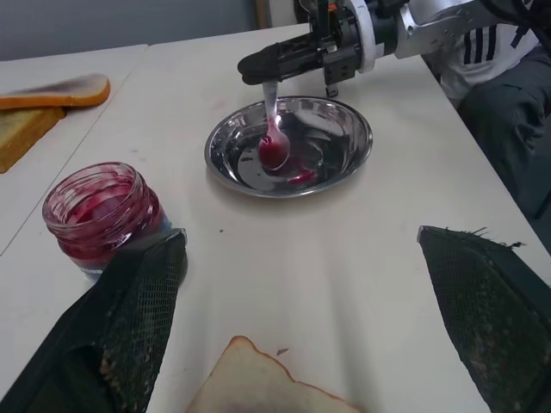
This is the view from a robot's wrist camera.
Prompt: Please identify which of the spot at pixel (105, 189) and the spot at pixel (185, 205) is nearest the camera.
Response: The spot at pixel (105, 189) is nearer the lens.

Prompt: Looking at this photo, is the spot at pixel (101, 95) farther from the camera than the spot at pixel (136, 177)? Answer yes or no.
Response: yes

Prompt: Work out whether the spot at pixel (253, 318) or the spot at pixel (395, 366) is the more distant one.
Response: The spot at pixel (253, 318) is deeper.

